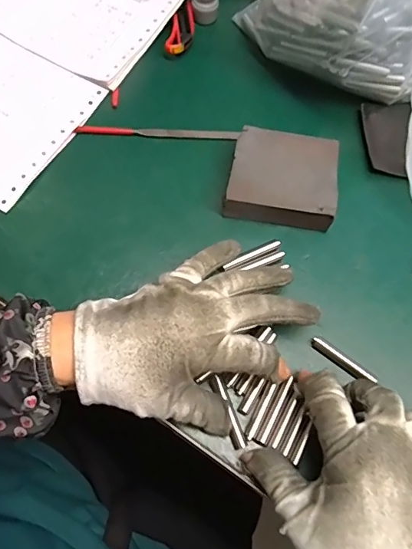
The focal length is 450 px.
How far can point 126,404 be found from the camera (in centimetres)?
25.4

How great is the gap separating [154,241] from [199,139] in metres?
0.09

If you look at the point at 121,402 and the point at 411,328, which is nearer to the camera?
the point at 121,402

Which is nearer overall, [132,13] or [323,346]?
[323,346]

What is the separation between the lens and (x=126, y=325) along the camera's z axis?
0.26m

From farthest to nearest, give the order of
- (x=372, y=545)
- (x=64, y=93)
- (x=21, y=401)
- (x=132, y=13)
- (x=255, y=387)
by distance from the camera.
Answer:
1. (x=132, y=13)
2. (x=64, y=93)
3. (x=255, y=387)
4. (x=21, y=401)
5. (x=372, y=545)

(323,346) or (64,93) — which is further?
(64,93)

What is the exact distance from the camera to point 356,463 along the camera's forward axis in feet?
0.76

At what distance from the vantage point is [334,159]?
352 mm

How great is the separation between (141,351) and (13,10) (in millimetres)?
350

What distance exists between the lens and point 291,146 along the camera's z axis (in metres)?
0.35

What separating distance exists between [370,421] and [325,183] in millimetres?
177

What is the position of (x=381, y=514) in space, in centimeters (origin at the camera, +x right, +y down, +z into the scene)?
(8.6, 11.8, 21.8)

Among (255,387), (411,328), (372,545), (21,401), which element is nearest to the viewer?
(372,545)

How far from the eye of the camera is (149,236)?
371mm

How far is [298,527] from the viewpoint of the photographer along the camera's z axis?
0.23m

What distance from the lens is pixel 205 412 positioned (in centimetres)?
27.0

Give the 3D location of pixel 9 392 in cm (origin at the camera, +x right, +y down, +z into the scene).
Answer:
(-10.8, 6.5, 24.0)

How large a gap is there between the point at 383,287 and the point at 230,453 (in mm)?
167

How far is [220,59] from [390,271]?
246mm

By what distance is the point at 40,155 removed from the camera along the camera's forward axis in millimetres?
353

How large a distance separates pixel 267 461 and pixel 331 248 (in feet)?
0.55

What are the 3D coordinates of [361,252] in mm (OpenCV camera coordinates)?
(119, -16, 350)
